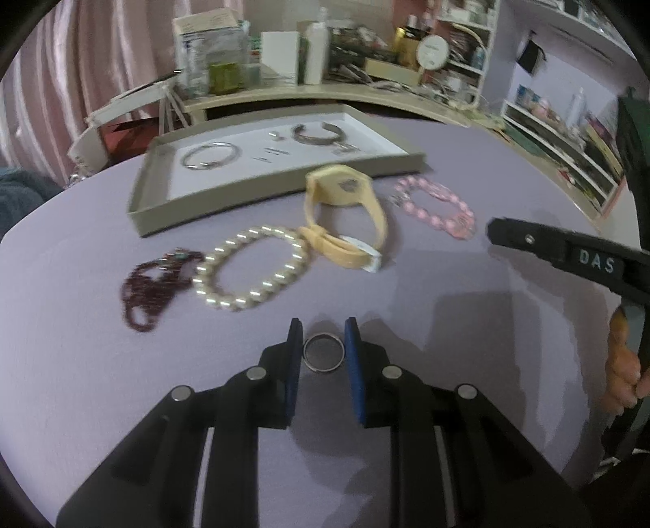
line length the surface at column 239, row 71 to the surface at column 205, row 106 (m):
0.155
range to the surface at column 520, row 377 (m):
0.118
the surface at column 375, row 68 camera distance (m):
0.707
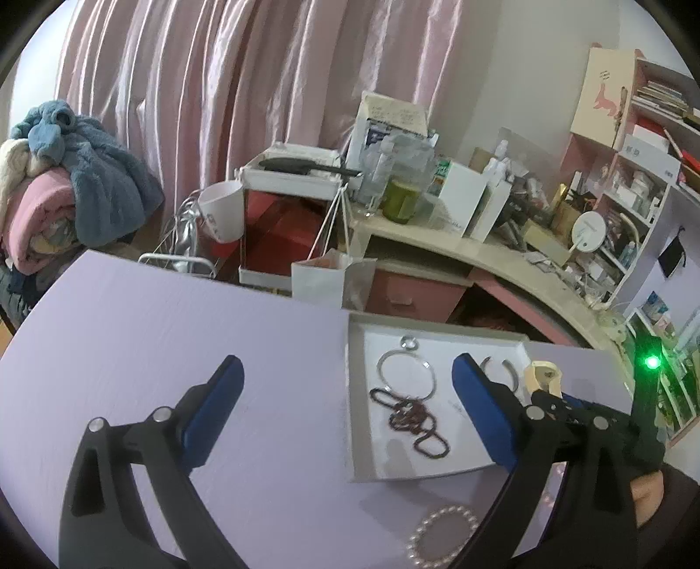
line length the surface at column 439, row 159 to the surface at column 491, row 194 (m):
0.177
range to the surface at column 439, row 159 (m):
0.664
the surface at column 340, row 489 camera distance (m):
0.180
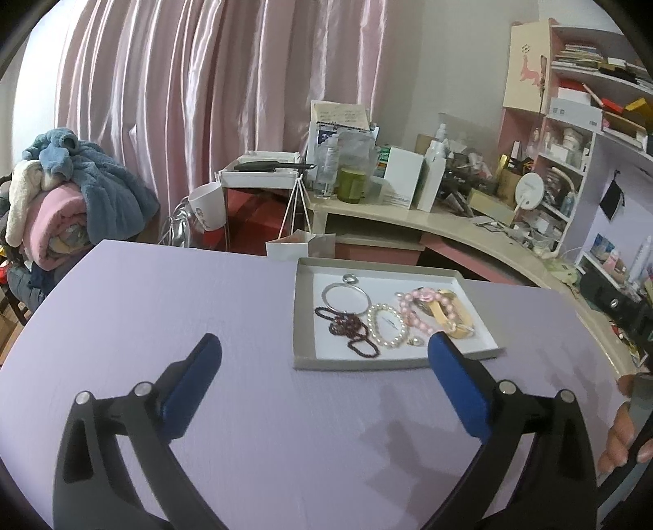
line length the surface at column 471, row 156 to the surface at column 307, row 398 (m):
1.139
range to the surface at column 337, row 316 (m):
0.332
the surface at column 346, row 165 camera distance (m):
0.720
